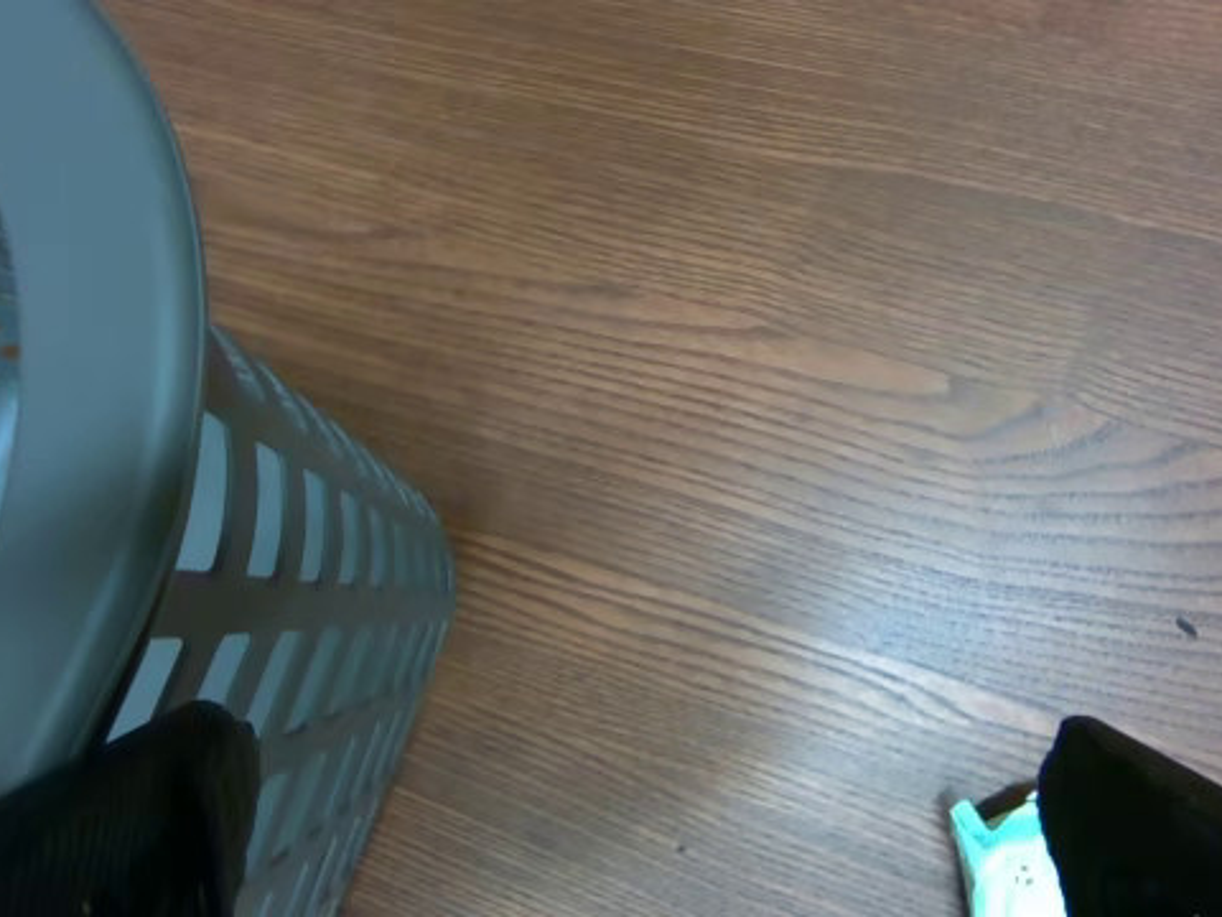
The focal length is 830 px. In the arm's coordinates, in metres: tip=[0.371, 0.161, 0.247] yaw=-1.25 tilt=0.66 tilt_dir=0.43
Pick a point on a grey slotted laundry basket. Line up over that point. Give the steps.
Grey slotted laundry basket: pixel (105, 508)
Going straight down, the gripper lands at: (688, 667)
Offset right in the picture ~ -0.049 m
Offset up in the picture ~ 0.025 m
Picture right, in the arm's axes = (cos(yaw), sin(yaw)) = (cos(-1.25), sin(-1.25)) = (0.315, -0.949)
Picture up, in the arm's axes = (-sin(yaw), cos(yaw)) = (0.949, 0.315)
Move = offset right * picture right + offset up * picture up = -0.049 * (0.315, -0.949) + 0.025 * (0.949, 0.315) = (0.008, 0.054) m
Goal = tip + move = (0.371, 0.161) + (0.008, 0.054) = (0.379, 0.215) m
Length of the move = sqrt(0.008**2 + 0.054**2) = 0.055 m
Lined up before moving (within 0.02 m)? 0.055 >= 0.02, so no
